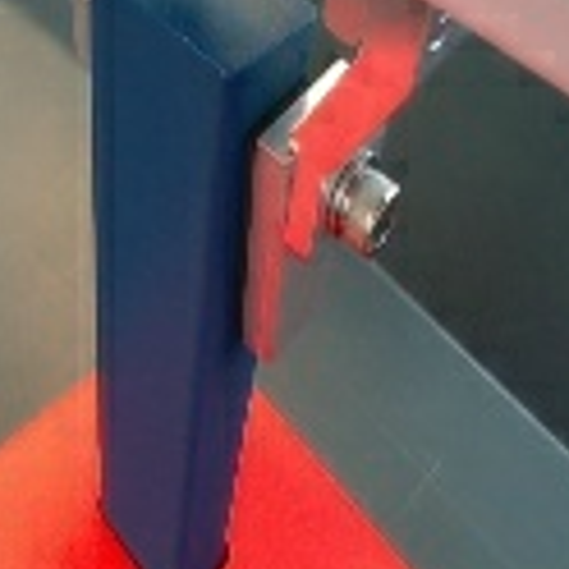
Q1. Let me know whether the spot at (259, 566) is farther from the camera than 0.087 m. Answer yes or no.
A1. Yes.

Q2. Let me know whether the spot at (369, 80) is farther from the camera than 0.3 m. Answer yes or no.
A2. No.

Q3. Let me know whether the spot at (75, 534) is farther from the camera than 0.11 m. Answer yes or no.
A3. Yes.

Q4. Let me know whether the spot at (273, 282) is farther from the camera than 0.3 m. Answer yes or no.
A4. No.

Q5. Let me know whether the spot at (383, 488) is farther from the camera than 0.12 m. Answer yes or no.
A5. Yes.

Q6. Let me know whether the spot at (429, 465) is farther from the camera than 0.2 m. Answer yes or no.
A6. Yes.

